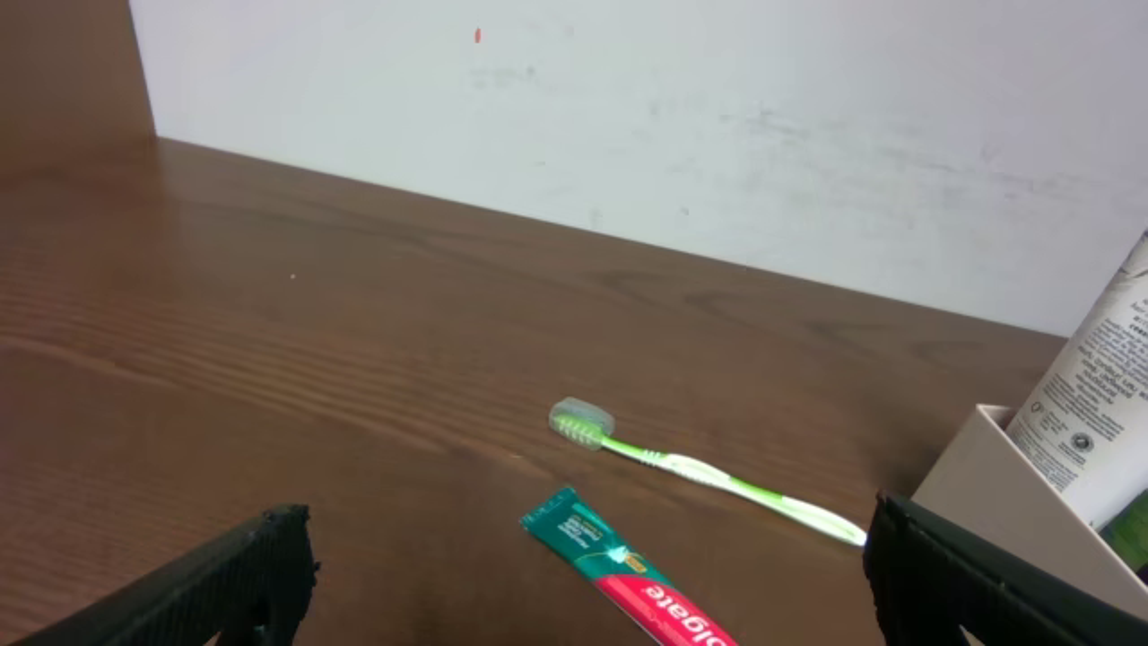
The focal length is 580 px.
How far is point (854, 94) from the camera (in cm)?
52.2
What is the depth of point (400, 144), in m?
0.612
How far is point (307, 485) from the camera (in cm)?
29.4
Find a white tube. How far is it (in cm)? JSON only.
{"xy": [1078, 427], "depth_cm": 24.3}
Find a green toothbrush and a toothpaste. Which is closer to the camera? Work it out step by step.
Green toothbrush: pixel (580, 420), depth ≈ 35.5 cm
Toothpaste: pixel (564, 523), depth ≈ 29.1 cm
Compare the depths: 29.1 < 35.5
Closer to the camera: toothpaste
